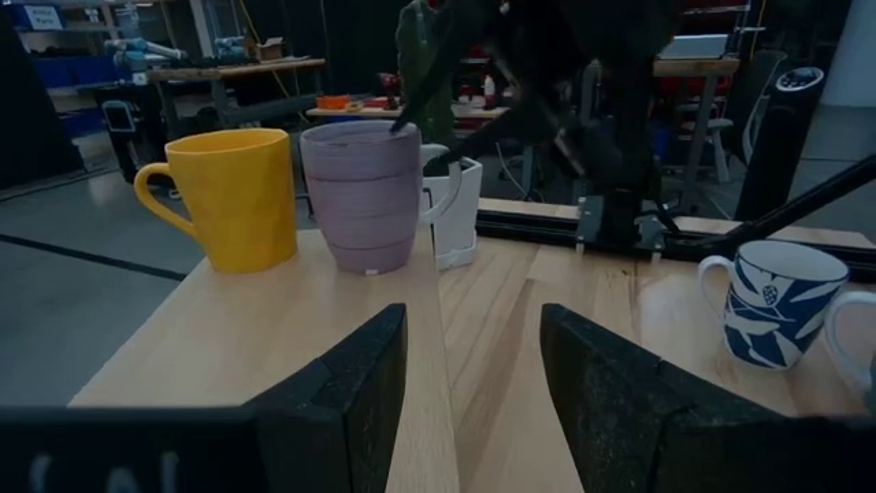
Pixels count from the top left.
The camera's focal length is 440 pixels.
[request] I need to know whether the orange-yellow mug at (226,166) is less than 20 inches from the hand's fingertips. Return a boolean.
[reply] true
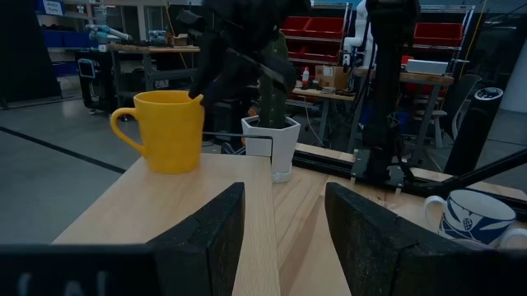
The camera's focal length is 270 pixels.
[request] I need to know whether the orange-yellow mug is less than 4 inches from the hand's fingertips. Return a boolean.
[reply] false
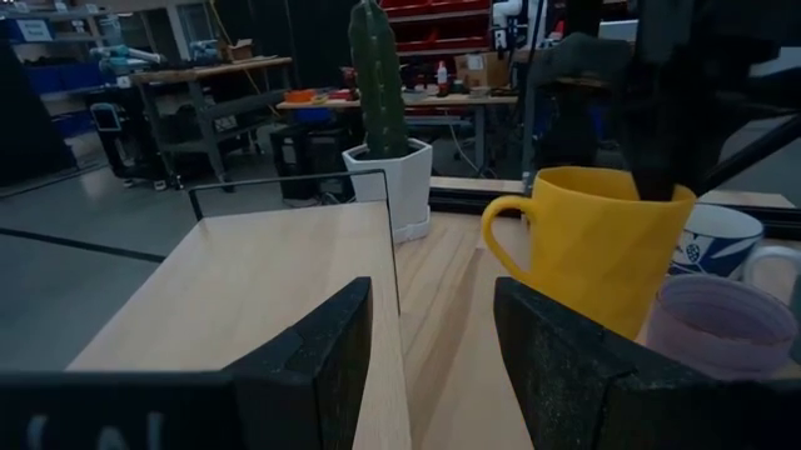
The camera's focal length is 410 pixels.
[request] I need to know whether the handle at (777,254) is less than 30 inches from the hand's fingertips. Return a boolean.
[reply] true
